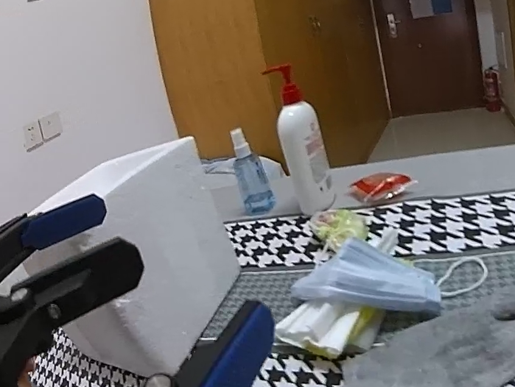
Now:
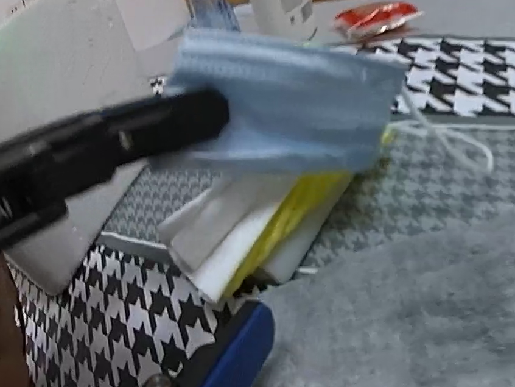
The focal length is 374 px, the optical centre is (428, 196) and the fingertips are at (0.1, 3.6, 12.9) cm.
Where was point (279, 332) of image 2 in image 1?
[373, 371]
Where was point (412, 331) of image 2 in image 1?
[446, 359]
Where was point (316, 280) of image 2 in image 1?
[389, 344]
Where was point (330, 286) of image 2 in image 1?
[399, 346]
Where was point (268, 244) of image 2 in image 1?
[358, 329]
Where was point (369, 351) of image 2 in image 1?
[426, 372]
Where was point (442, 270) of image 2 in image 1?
[457, 327]
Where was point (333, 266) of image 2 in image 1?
[397, 336]
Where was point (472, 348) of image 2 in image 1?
[478, 359]
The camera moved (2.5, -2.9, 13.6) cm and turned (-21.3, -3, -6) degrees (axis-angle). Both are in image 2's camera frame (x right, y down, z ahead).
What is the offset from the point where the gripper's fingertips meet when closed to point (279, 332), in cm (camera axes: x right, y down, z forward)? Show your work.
In image 1: (373, 371)
Lens distortion: too large to triangulate
Depth by eye ≈ 12.7 cm
Right of the camera ≈ -5.7 cm
Down from the camera ≈ 5.1 cm
Offset = (right, down, depth) - fingertips = (-5.7, 5.1, 12.7) - (0.1, 3.6, 12.9) = (-5.8, 1.5, -0.2) cm
Between the fingers? no
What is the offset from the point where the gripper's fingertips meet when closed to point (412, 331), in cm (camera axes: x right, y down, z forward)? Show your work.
In image 1: (446, 359)
Lens distortion: too large to triangulate
Depth by eye ≈ 12.6 cm
Right of the camera ≈ -0.6 cm
Down from the camera ≈ 4.8 cm
Offset = (right, down, depth) - fingertips = (-0.6, 4.8, 12.6) - (0.1, 3.6, 12.9) = (-0.7, 1.2, -0.3) cm
Between the fingers? yes
